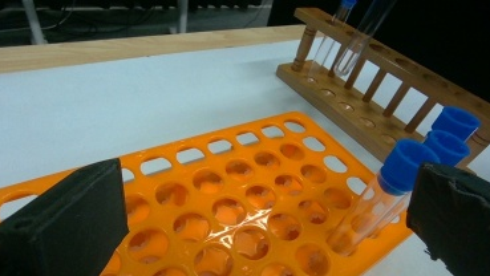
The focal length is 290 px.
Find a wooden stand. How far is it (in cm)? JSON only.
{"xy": [367, 121], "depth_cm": 31.8}
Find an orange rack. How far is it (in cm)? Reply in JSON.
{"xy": [242, 193], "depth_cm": 16.8}
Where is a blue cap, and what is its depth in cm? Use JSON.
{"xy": [409, 154], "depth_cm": 10.3}
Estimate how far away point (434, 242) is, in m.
0.07
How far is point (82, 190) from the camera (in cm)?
6.7
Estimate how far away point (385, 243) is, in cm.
16.1
